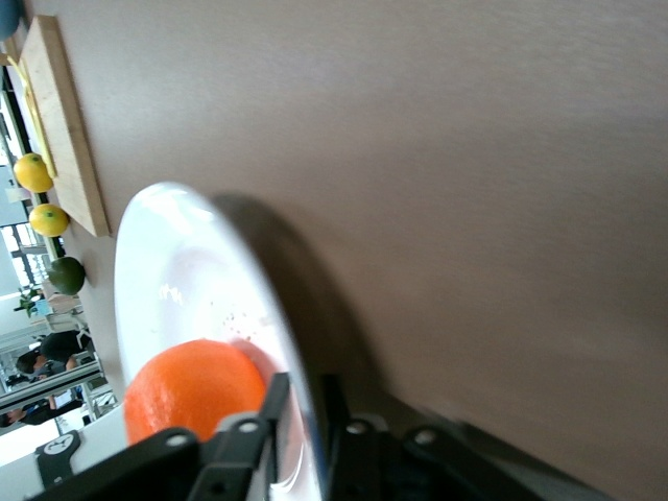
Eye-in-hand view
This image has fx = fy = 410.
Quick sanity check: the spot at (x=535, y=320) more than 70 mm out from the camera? Yes
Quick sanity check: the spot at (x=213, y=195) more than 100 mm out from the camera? Yes
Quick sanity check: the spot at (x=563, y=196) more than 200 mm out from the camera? No
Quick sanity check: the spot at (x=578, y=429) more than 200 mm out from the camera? No
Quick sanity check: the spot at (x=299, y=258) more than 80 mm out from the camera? Yes
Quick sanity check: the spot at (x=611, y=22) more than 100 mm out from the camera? No
